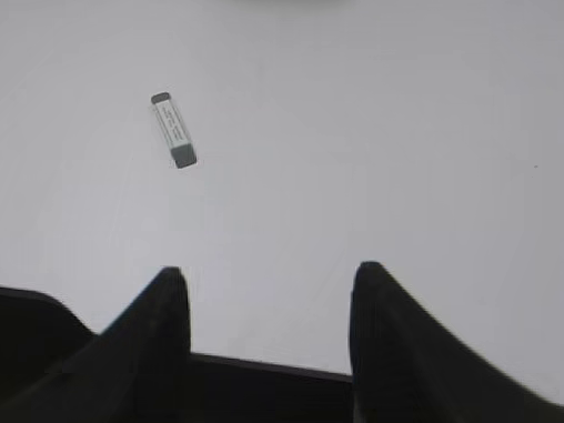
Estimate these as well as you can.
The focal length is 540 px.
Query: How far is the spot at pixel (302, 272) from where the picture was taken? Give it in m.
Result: The picture puts the spot at pixel (302, 272) at a depth of 0.352 m.
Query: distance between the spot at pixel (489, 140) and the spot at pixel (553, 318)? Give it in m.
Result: The spot at pixel (489, 140) and the spot at pixel (553, 318) sit about 0.136 m from each other.
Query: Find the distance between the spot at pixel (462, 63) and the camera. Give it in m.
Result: From the viewpoint of this photo, the spot at pixel (462, 63) is 0.444 m away.
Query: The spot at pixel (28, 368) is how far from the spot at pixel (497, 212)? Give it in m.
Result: The direct distance between the spot at pixel (497, 212) and the spot at pixel (28, 368) works out to 0.316 m.
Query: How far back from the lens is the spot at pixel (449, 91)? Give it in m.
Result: The distance between the lens and the spot at pixel (449, 91) is 0.429 m.
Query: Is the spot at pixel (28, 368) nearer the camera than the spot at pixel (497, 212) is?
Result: yes
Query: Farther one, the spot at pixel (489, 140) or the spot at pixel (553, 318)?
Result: For the spot at pixel (489, 140) versus the spot at pixel (553, 318), the deeper object is the spot at pixel (489, 140).
